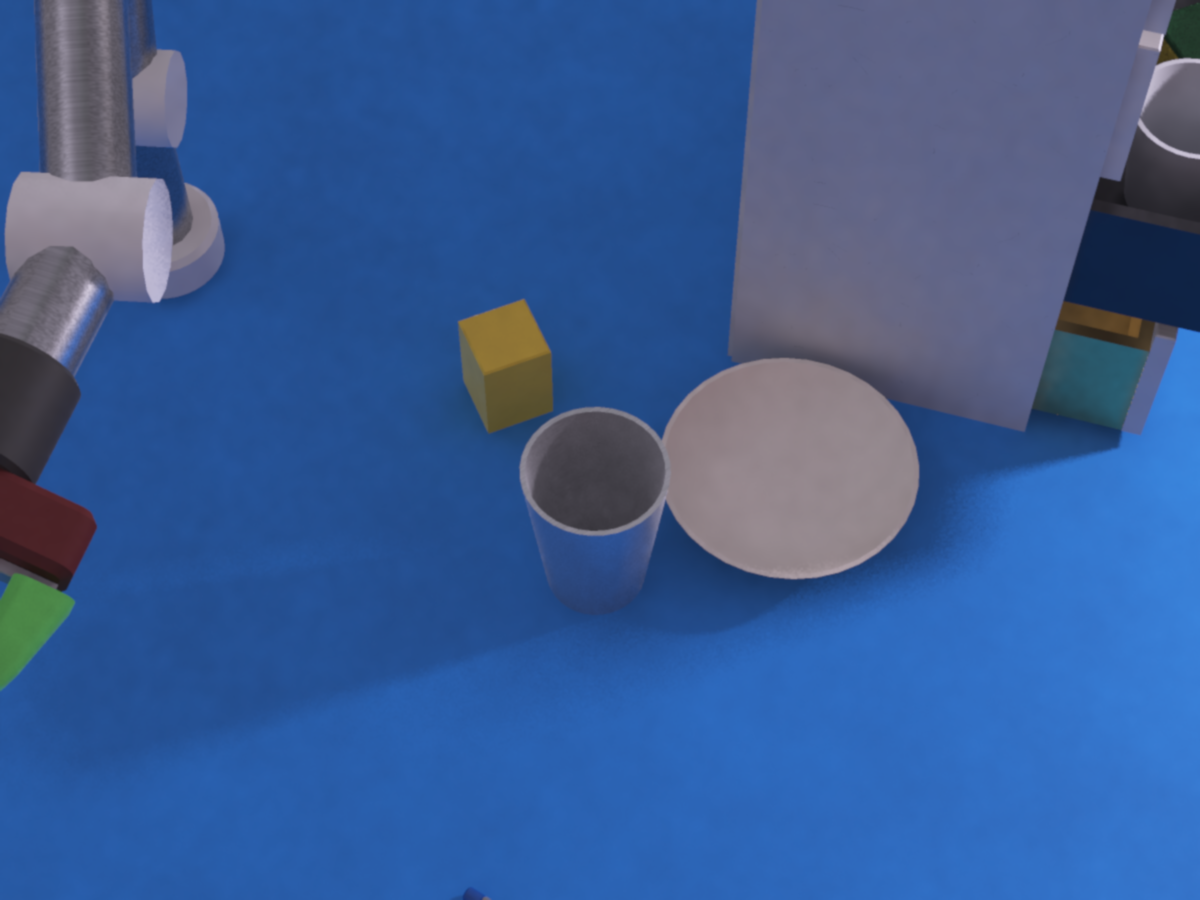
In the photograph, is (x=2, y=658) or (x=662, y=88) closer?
(x=2, y=658)

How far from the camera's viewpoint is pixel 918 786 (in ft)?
4.118

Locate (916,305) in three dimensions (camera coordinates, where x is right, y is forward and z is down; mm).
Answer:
(186, 1308, -85)

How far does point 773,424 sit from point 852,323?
3.29 inches

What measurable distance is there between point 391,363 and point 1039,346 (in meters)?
0.404

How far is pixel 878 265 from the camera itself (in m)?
1.288

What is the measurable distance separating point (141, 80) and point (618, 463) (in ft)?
1.169

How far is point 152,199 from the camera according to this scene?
3.322ft

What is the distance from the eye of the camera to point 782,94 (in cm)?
119.1

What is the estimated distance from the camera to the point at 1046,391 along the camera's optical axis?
1.363m

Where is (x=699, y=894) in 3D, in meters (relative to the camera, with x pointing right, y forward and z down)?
(0.055, 1.221, 0.244)

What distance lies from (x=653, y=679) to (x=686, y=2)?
533mm

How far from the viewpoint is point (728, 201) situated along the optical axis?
148.0 centimetres

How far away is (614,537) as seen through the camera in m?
1.216

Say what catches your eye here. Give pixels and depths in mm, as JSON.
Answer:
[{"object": "cup", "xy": [595, 493], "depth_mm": 1312}]

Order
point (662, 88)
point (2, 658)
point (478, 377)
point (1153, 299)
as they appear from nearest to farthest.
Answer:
1. point (2, 658)
2. point (1153, 299)
3. point (478, 377)
4. point (662, 88)

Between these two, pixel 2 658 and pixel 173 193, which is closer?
pixel 2 658

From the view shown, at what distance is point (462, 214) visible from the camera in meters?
1.474
